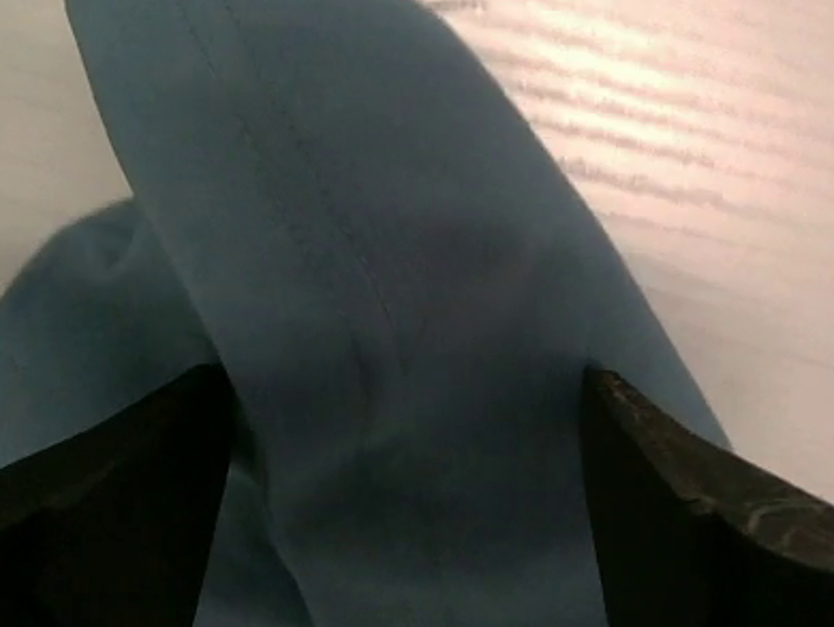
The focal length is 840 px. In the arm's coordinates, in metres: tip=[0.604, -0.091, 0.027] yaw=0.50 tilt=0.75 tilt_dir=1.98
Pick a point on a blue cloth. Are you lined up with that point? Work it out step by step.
Blue cloth: at (351, 230)
Spot straight below the gripper: (402, 387)
Gap right in the image: about -0.008 m
Gap up in the image: about 0.028 m
Image right, in the arm's axes = (cos(yaw), sin(yaw)) = (cos(0.50), sin(0.50)) = (0.878, 0.479)
Image up, in the arm's axes = (-sin(yaw), cos(yaw)) = (-0.479, 0.878)
Move = gap right * image right + gap up * image up = -0.008 * (0.878, 0.479) + 0.028 * (-0.479, 0.878) = (-0.020, 0.021) m
Target = tip + move = (0.604, -0.091) + (-0.020, 0.021) = (0.584, -0.070) m
Length of the move = sqrt((-0.020)^2 + 0.021^2) = 0.029 m
Lined up (within 0.02 m)? 0.029 >= 0.02, so no
